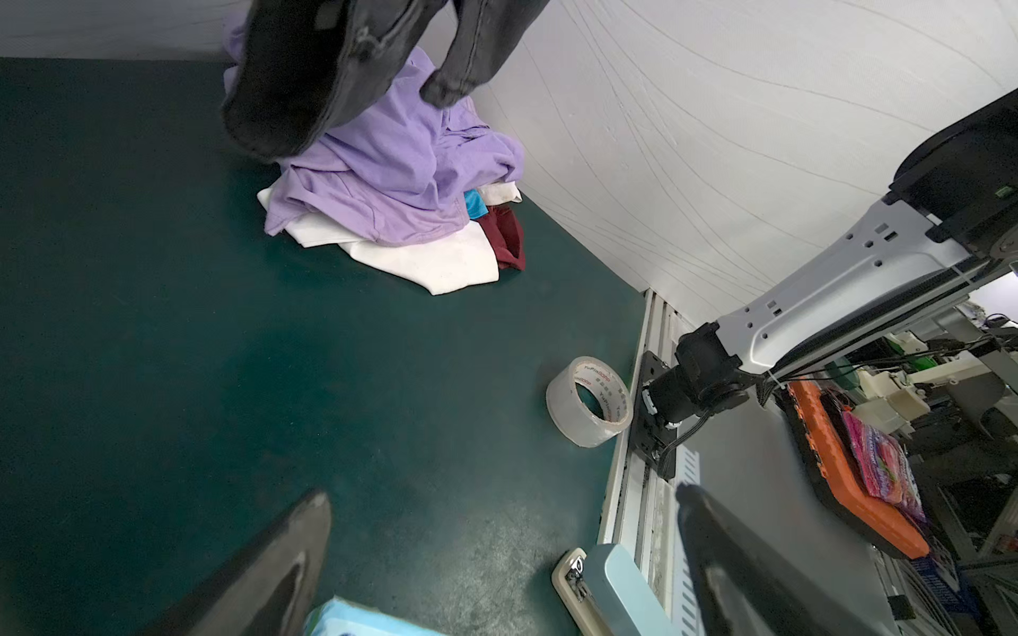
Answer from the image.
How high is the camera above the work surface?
31.4 cm
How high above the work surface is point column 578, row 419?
2.9 cm
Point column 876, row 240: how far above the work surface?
31.7 cm
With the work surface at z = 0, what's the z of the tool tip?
22.4 cm
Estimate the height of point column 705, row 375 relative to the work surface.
11.0 cm
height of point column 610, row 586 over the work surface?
6.7 cm
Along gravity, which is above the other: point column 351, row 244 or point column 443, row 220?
Point column 443, row 220
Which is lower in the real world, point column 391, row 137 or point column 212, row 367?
Point column 212, row 367
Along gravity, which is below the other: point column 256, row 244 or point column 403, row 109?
Point column 256, row 244
